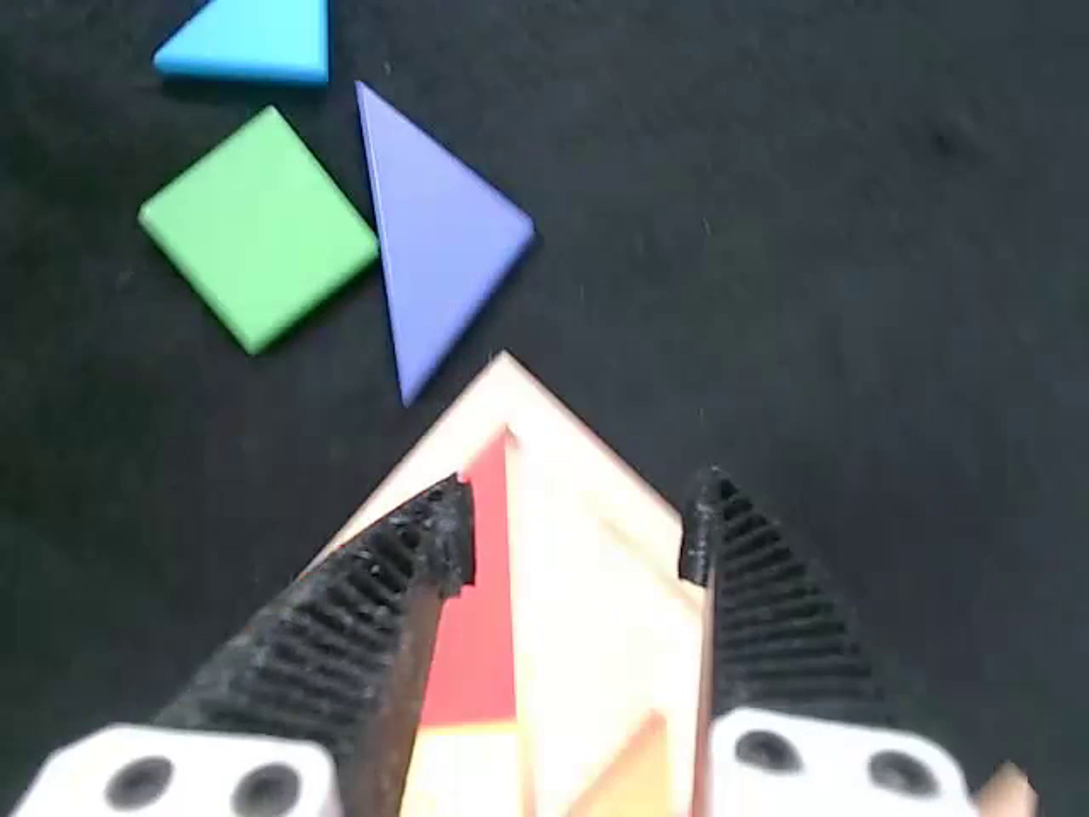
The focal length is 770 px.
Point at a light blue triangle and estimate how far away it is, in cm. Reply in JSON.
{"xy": [256, 43], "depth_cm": 16.6}
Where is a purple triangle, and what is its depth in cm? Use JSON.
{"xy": [436, 228], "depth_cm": 17.9}
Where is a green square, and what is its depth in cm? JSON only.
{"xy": [256, 225], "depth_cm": 16.8}
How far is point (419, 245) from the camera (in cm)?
17.9
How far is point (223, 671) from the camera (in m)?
0.087
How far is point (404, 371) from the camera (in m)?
0.181
